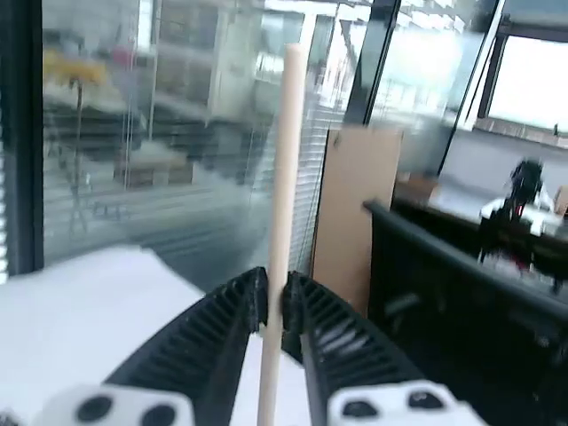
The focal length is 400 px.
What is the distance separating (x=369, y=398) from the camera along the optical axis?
0.07 m

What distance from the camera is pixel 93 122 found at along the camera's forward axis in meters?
0.65

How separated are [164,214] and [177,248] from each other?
0.09 metres

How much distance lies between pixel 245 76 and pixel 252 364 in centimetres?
59.1

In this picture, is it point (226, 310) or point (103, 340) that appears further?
point (103, 340)

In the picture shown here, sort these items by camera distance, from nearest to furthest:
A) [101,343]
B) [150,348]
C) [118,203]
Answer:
[150,348] → [101,343] → [118,203]

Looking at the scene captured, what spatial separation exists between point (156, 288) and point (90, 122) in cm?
28.7

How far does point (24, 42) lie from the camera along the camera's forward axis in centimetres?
49.9

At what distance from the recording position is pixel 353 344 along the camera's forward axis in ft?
0.32

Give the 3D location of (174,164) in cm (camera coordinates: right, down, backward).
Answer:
(-23.3, -9.7, -79.3)

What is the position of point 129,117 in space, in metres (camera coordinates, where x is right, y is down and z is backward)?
(-0.281, -0.165, -0.693)

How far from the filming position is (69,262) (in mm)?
643

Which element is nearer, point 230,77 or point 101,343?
point 101,343

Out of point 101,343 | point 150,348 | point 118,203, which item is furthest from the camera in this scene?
point 118,203

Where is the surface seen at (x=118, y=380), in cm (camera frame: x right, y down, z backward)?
(-3.5, 3.4, -8.2)

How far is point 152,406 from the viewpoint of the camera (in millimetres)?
72

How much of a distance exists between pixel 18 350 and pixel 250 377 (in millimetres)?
273

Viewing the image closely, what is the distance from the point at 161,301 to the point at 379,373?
563 millimetres

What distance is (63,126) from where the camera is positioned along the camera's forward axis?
0.61m

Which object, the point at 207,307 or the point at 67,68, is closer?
the point at 207,307

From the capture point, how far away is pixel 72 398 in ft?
0.24

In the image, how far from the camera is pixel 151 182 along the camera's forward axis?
0.77m

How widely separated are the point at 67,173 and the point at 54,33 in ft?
0.68
